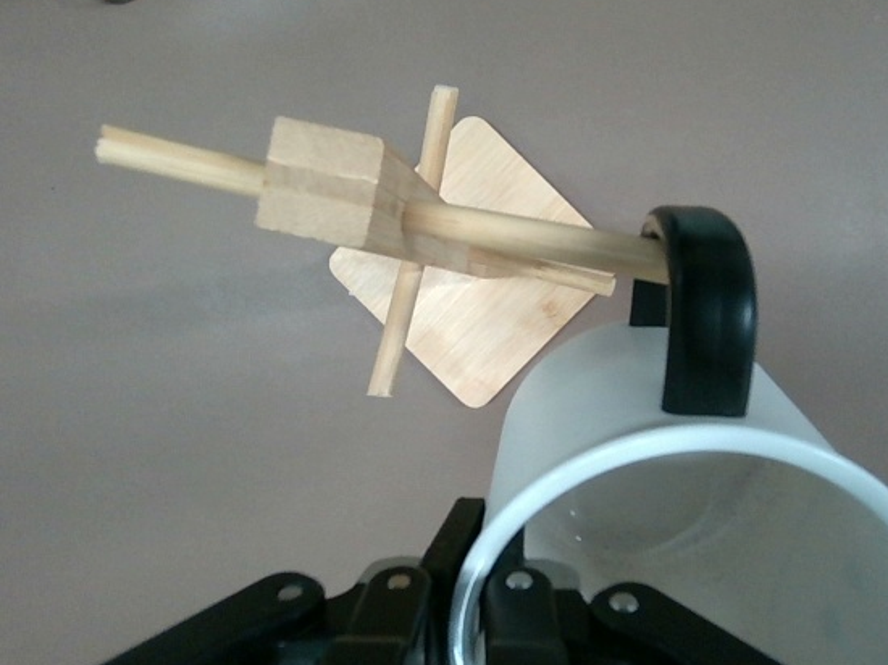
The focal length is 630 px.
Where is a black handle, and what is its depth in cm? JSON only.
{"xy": [707, 302], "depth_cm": 10.8}
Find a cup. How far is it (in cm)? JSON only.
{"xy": [719, 501], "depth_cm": 19.1}
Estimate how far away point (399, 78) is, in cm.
47.2
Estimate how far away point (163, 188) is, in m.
0.480
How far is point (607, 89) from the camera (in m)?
0.469
